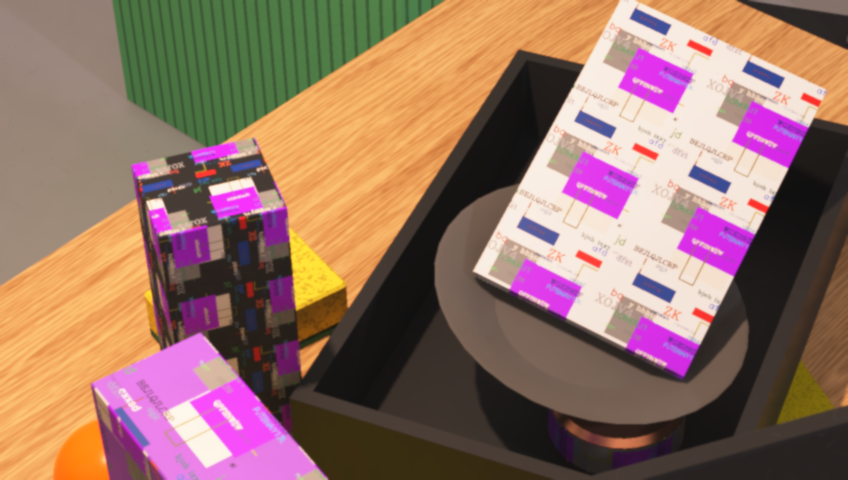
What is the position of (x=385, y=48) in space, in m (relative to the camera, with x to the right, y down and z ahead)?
(-0.031, -0.154, 1.460)

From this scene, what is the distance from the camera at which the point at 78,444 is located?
105.8 cm

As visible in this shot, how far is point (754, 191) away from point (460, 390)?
8.90 inches

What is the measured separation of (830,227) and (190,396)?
21.21 inches

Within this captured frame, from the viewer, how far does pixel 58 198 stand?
2.48m

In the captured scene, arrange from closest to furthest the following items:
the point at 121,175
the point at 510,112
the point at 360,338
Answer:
the point at 360,338 → the point at 510,112 → the point at 121,175

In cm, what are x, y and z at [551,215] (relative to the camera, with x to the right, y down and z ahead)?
(8.0, -1.5, 113.7)

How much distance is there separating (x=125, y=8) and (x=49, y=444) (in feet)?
4.78

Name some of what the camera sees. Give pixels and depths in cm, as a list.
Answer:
- book [650,186]: 114.1 cm

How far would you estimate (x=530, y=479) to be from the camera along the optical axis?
3.364ft

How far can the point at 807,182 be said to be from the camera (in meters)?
1.29

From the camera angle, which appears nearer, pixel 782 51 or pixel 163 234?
pixel 163 234

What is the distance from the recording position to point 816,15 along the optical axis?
9.053 feet

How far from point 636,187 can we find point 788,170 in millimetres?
192

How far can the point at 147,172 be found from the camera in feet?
3.34

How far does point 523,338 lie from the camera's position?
1120 mm

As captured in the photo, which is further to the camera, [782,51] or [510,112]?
[782,51]

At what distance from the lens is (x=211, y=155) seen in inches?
40.53
